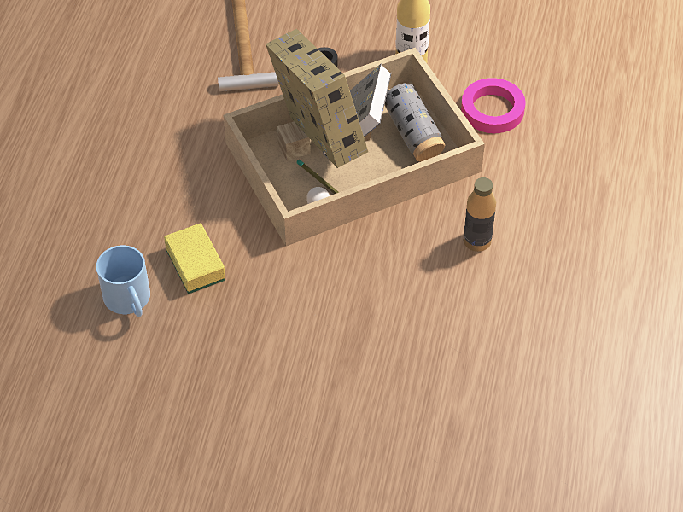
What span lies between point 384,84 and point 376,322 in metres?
0.432

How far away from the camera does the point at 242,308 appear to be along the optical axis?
2.472 metres

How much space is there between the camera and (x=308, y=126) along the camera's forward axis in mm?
2574

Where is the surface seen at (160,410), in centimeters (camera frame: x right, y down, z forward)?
(-28.5, 24.2, 235.5)

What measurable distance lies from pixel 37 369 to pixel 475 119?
0.893m

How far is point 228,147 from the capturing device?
105.71 inches

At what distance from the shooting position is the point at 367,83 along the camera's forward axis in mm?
2613

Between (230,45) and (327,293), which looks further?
(230,45)

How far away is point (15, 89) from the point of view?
9.103 ft

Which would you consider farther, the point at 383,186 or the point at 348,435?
the point at 383,186

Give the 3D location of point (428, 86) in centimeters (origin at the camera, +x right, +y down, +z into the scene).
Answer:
(15.7, -30.6, 270.8)

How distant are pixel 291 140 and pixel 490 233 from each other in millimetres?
394

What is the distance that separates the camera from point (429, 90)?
271.2cm

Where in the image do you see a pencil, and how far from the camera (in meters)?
(317,177), 2.628 meters

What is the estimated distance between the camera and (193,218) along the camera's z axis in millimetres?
2587

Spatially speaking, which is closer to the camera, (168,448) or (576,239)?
(168,448)

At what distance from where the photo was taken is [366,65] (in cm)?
270.4

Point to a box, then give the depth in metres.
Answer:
(318, 97), 2.436 metres

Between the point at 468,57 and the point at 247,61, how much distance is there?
41.6 cm
